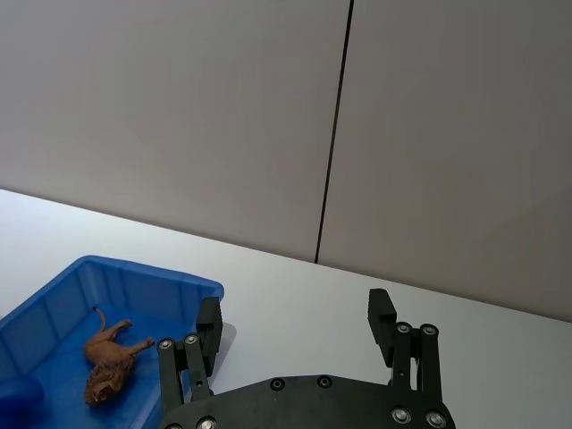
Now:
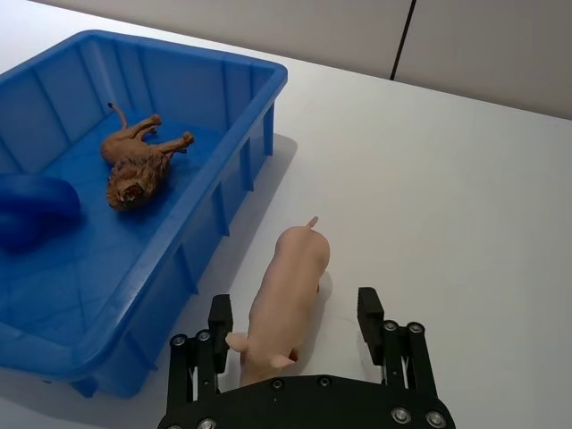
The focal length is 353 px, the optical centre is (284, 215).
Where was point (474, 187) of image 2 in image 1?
[367, 363]
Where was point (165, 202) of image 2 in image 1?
[130, 393]
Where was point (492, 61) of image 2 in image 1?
[383, 253]
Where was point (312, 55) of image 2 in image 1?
[255, 244]
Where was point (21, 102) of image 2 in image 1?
[30, 322]
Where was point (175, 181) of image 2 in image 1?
[139, 373]
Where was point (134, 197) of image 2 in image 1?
[106, 396]
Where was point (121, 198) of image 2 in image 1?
[96, 399]
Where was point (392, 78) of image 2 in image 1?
[317, 261]
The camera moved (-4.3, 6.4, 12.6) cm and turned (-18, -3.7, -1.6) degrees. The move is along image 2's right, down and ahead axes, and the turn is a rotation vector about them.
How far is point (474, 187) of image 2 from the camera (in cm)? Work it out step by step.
Same point in image 1: (367, 363)
Lens distortion: small
Corrected for the turn = (367, 363) rotated by (18, 3.7, 1.6) degrees = (382, 248)
Shift in x = 382 - 474 = -92 px
Pixels from centre = 382 - 284 = 98 px
Depth = (focal length * move right - pixels from centre * move ahead) / shift = (353 * (-4.3) - 98 * 12.6) / (-92) = (-1517.9 - 1234.8) / (-92) = -2752.7 / (-92) = 29.9 cm
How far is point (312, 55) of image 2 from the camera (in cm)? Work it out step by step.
Same point in image 1: (255, 244)
Lens distortion: small
Corrected for the turn = (255, 244) rotated by (18, 3.7, 1.6) degrees = (278, 131)
Shift in y = 131 - 55 = 76 px
Pixels from centre = 131 - 215 = -84 px
Depth = (focal length * move down - pixels from centre * move ahead) / shift = (353 * 6.4 - (-84) * 12.6) / 76 = (2259.2 - (-1058.4)) / 76 = 3317.6 / 76 = 43.7 cm
